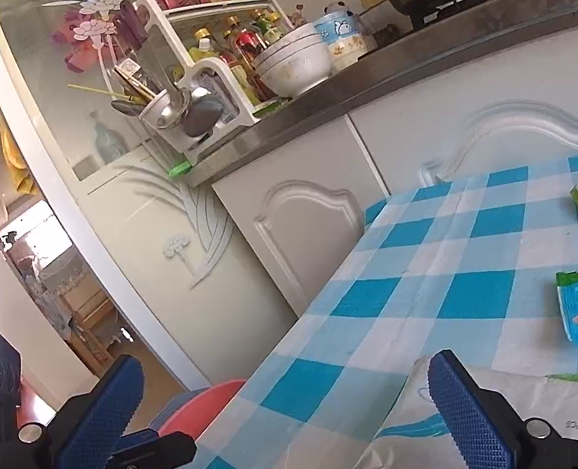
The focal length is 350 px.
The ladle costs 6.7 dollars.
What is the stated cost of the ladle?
6.7 dollars
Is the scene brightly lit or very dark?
Brightly lit
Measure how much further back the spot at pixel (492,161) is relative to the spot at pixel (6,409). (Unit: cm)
Around 26.7 centimeters
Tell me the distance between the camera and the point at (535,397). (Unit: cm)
Around 11.6 centimeters
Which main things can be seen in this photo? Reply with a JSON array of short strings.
["checked tablecloth", "white cabinets", "dark countertop", "stacked bowls", "bottles", "rack with ladles", "red rounded object", "white package", "black gripper fingers"]
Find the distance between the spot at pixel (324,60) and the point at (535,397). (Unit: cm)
Around 55.6 centimeters
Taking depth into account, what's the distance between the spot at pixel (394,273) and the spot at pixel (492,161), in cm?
Around 22.3 centimeters
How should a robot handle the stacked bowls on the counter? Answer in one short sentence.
Grip them gently and keep them level, as they could slip apart or break.
